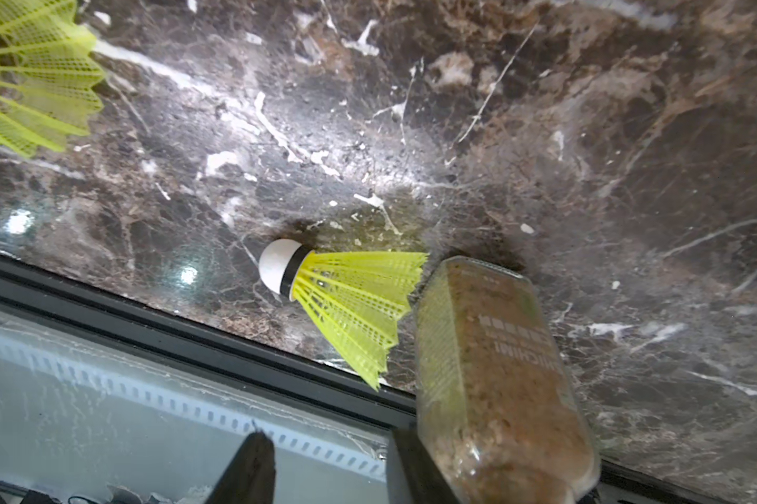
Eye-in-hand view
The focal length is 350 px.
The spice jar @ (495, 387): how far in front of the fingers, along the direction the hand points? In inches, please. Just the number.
1.2

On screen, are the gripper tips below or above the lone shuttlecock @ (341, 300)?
below

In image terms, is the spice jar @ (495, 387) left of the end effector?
no

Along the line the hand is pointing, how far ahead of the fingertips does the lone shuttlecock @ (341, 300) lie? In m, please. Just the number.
0.070

